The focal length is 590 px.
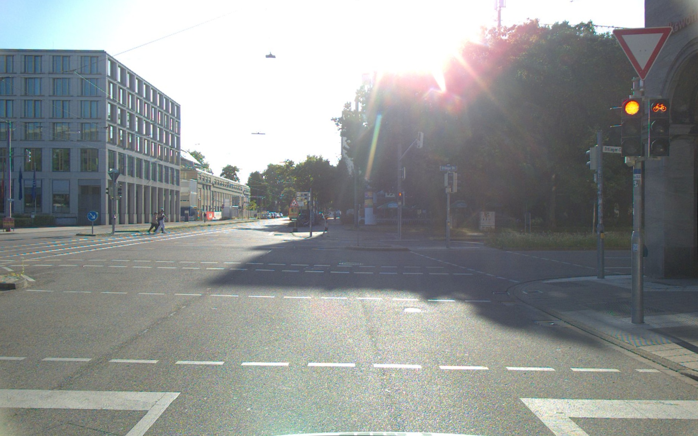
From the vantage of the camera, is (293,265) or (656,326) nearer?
(656,326)

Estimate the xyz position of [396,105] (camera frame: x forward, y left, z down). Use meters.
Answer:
(46.16, -3.27, -8.20)

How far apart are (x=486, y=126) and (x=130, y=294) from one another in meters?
35.4

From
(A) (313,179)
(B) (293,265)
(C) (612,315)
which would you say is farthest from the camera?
(A) (313,179)

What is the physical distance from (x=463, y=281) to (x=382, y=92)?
37157mm

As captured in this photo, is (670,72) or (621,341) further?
(670,72)

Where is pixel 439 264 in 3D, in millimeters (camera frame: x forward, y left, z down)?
(18926, -2742, 1532)

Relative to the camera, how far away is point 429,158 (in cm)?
4428

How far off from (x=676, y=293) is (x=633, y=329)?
3316 millimetres

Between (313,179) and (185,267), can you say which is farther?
(313,179)

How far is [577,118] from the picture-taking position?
42701 mm

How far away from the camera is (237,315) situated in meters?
9.04

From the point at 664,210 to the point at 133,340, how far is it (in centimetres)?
1208

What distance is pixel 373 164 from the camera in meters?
50.3

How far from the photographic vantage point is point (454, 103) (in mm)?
43716

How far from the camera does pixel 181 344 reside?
704 centimetres

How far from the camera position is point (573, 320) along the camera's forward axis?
9.24m

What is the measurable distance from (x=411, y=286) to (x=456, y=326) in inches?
188

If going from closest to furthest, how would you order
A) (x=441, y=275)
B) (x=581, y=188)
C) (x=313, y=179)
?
(x=441, y=275) < (x=581, y=188) < (x=313, y=179)

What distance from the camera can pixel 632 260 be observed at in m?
19.8

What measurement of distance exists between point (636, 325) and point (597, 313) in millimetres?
1114

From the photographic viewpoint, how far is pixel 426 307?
10.3 m

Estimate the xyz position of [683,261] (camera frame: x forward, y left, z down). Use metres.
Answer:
(13.69, -7.66, 1.05)
